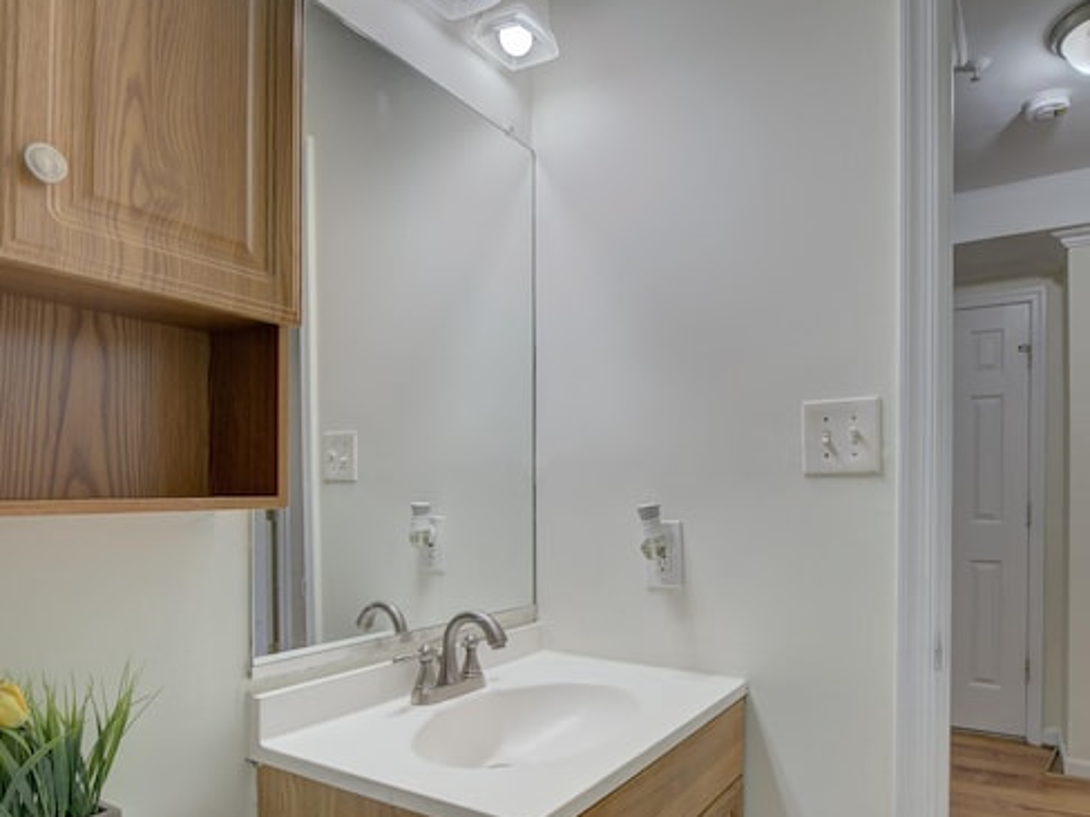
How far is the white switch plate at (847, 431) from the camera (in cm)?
124.8
